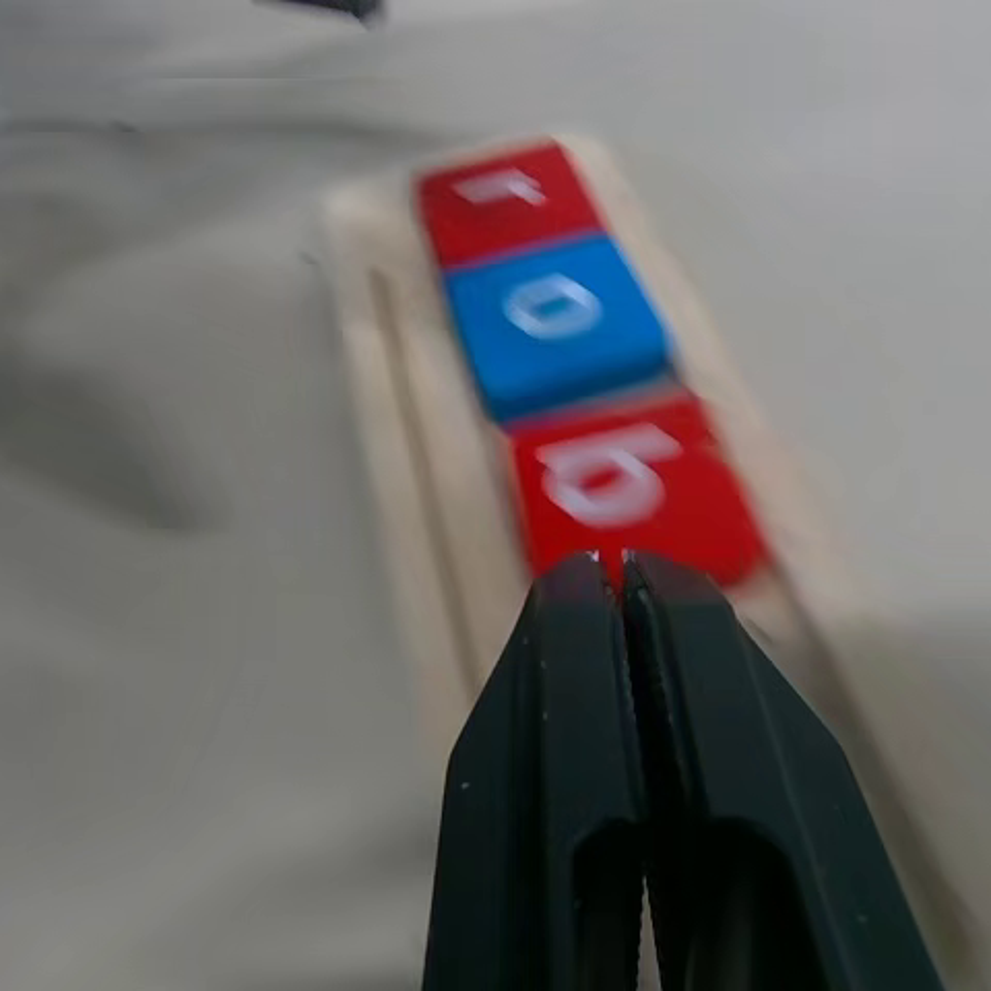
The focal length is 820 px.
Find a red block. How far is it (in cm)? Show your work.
Position in the image: (630, 480)
Edge pixels: (522, 527), (736, 482)
Apparent size = √((736 - 522)² + (527 - 482)²) = 219 px
Real size ≈ 3.0 cm
Distance = focal length × real size / apparent size = 820 × 3.0 / 219 = 11.2 cm
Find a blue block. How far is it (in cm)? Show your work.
Position in the image: (562, 329)
Edge pixels: (467, 350), (645, 297)
Apparent size = √((645 - 467)² + (350 - 297)²) = 186 px
Real size ≈ 3.1 cm
Distance = focal length × real size / apparent size = 820 × 3.1 / 186 = 13.7 cm
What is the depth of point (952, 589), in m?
0.109
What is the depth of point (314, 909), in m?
0.095
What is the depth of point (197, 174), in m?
0.187
